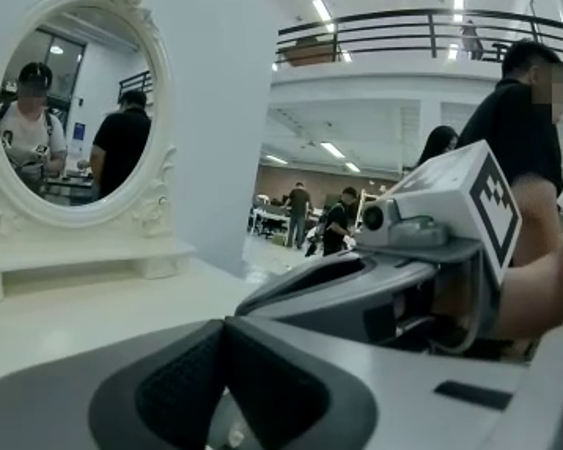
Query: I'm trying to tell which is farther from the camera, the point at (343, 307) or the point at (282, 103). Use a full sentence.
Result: Comparing how far the point at (343, 307) and the point at (282, 103) are from the camera, the farther is the point at (282, 103).
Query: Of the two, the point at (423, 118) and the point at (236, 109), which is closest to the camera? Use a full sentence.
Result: Depth-wise, of the point at (423, 118) and the point at (236, 109), the nearer is the point at (236, 109).
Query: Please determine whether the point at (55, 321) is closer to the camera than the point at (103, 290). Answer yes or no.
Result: yes
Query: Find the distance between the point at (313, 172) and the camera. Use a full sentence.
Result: From the viewpoint of this photo, the point at (313, 172) is 5878 mm away.
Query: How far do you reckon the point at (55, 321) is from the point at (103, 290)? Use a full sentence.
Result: The segment joining the point at (55, 321) and the point at (103, 290) has a length of 171 mm.
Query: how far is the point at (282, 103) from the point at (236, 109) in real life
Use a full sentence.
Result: The actual distance between the point at (236, 109) and the point at (282, 103) is close to 2350 mm.
